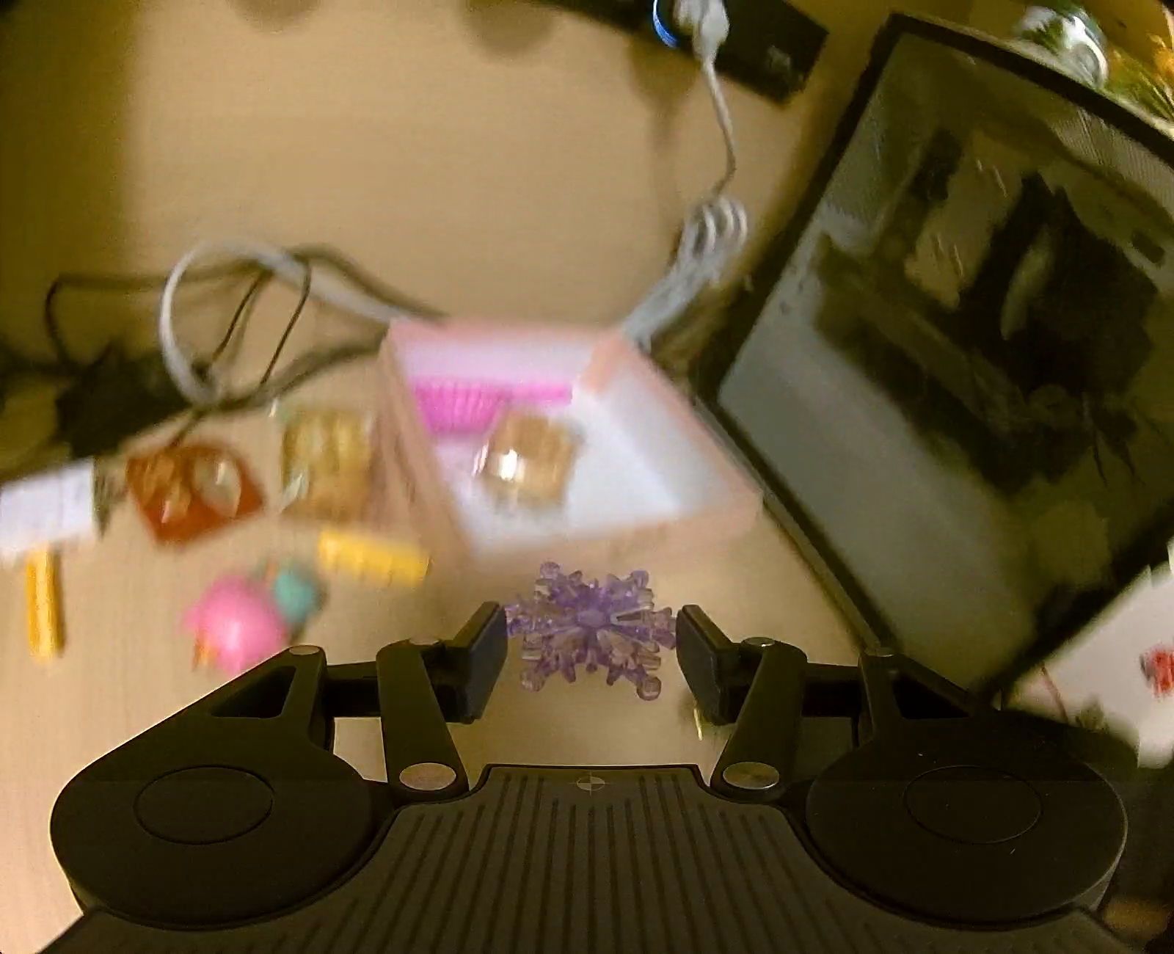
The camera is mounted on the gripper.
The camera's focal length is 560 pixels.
(1) Compared with the spot now at the image centre, does the red packet @ <191, 492> slip out of the picture earlier or later when the camera turns left?
Solution: later
(2) Seen from the camera, in which direction would pushing the dark monitor sideways never bring it nearer to the red packet @ <191, 492>: left or right?
Solution: right
(3) Suppose a toy car drives from the dark monitor straight to the photo's right side. Does it have to cross the middle of the photo?
Solution: no
(4) If the arm on the image's right takes whichever of the two is further right, which does it take, the gold wrapped snack or the gold packet @ <327, 463>?
Solution: the gold wrapped snack
(5) Would the lens need a shorter focus distance for the pink strainer than for the red packet @ <191, 492>?
Solution: no
(6) To stretch a string straight from the camera to one object, which needs the longer string, the pink strainer or the red packet @ <191, 492>?
Solution: the pink strainer
